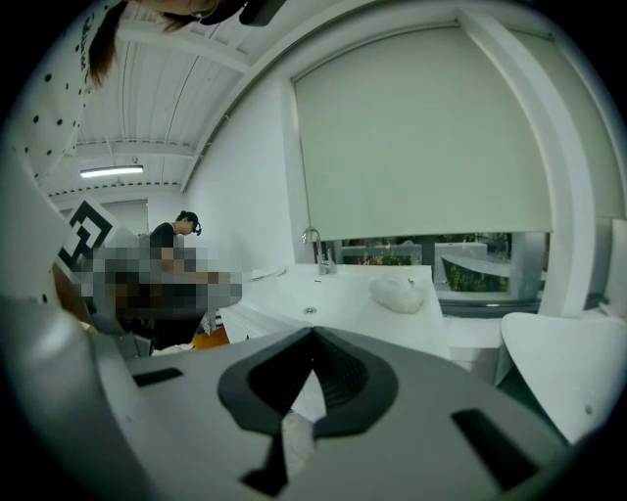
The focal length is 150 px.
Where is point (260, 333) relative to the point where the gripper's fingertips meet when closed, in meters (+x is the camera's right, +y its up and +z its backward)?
(-0.204, -0.266, -0.390)

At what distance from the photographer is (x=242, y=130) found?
1.189 m

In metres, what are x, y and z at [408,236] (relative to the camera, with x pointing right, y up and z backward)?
(0.509, 0.070, -0.745)

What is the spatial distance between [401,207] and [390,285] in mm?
521

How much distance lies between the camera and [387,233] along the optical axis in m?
0.791

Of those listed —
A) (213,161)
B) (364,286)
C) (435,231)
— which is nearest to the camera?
(364,286)

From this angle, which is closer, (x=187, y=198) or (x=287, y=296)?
(x=287, y=296)

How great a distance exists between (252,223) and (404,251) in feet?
4.400

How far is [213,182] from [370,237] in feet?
6.905

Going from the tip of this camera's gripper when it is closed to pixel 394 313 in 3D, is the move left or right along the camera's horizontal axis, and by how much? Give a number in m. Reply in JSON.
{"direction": "right", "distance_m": 0.220}

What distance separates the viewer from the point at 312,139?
0.965 meters

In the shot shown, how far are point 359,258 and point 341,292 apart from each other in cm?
92.0

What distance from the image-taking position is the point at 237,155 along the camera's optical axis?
1.264m

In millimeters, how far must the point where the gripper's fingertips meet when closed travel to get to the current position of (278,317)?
299

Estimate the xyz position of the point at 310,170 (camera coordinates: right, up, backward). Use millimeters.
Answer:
(-45, 577, -1019)

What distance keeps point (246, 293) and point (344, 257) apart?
3.290 feet

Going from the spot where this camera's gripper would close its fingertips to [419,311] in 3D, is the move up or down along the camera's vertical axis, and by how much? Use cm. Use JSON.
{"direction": "down", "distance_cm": 11.3}

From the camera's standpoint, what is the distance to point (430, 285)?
438 millimetres

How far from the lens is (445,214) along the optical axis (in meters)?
0.603

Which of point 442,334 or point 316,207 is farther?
point 316,207

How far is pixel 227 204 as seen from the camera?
57.43 inches

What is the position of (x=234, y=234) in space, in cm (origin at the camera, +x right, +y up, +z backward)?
(-85.0, 15.2, -143.1)

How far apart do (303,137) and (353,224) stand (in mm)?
805

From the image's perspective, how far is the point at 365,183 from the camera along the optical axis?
81.4 cm

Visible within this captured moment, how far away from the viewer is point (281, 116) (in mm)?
882

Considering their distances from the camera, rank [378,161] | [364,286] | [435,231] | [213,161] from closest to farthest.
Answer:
[364,286] → [435,231] → [378,161] → [213,161]

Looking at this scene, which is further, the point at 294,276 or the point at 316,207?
the point at 316,207
